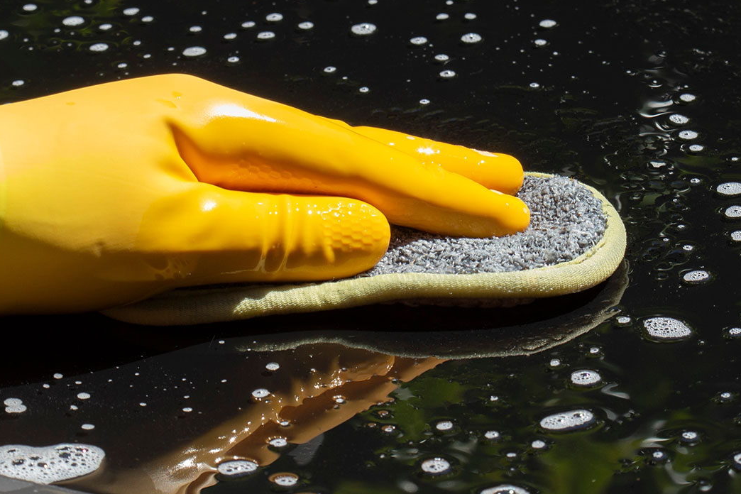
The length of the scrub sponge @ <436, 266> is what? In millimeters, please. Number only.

170

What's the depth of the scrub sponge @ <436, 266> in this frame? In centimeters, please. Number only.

62.7

